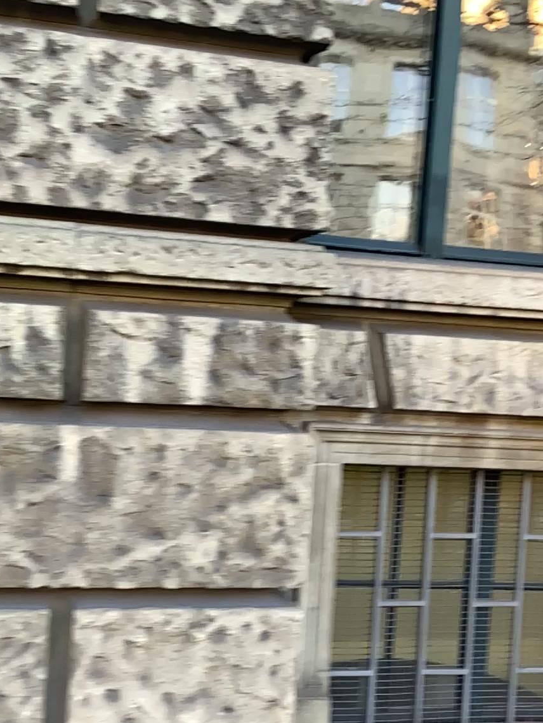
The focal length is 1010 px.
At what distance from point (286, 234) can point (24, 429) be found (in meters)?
0.88

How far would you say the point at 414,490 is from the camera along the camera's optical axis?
347 centimetres

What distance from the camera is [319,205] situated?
2856mm

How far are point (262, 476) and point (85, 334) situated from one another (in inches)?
24.5

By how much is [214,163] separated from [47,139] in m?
0.44

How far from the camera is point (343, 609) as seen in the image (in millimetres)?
3441

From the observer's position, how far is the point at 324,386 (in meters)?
3.00

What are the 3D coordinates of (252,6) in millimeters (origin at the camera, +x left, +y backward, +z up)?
(50, -2770, 963)

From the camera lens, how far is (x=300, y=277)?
2885 mm

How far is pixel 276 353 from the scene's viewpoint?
112 inches

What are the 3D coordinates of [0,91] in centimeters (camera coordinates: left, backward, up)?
(70, -264, 69)

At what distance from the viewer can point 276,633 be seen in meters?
2.86

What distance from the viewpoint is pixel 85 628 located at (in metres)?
2.75

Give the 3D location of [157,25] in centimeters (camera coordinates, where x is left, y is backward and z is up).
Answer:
(30, -272, 89)

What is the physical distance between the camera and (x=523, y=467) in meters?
3.49

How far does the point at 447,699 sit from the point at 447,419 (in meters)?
1.04
